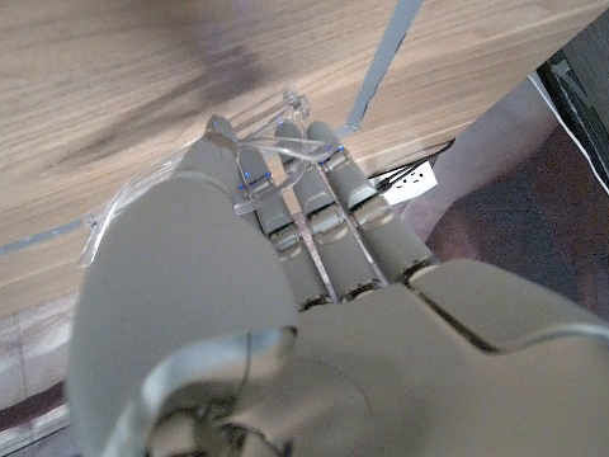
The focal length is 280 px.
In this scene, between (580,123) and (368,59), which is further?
(580,123)

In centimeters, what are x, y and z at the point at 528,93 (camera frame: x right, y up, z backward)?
(41.1, 23.1, -59.8)

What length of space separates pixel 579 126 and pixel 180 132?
1781 millimetres

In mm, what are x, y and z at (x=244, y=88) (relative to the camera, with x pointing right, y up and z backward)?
(-40, 83, -181)

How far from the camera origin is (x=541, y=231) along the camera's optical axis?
57.0 cm

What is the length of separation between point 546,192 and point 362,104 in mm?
494

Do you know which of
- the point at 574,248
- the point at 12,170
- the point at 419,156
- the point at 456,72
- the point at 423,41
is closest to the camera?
the point at 12,170

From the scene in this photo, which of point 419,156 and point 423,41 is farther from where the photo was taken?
point 419,156

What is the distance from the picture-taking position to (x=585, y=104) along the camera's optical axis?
1.377 meters

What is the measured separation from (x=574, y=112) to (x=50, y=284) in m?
1.936

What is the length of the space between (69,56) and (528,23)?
12.52 inches

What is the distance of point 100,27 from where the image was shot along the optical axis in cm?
11.0

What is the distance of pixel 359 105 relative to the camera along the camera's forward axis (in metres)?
0.263

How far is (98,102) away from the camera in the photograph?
0.141 meters

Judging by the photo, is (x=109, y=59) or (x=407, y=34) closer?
(x=109, y=59)

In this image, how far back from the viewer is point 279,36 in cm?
15.6

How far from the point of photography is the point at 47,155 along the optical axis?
158mm

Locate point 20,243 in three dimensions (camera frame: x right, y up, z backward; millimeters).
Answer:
(-278, -13, -241)

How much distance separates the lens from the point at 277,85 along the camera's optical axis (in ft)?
0.629

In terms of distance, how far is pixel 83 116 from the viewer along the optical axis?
14.5 centimetres

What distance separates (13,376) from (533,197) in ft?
3.246

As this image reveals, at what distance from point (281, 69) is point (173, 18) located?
7.3 cm

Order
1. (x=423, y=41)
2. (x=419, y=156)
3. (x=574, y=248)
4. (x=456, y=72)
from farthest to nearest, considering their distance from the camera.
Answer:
(x=574, y=248), (x=419, y=156), (x=456, y=72), (x=423, y=41)
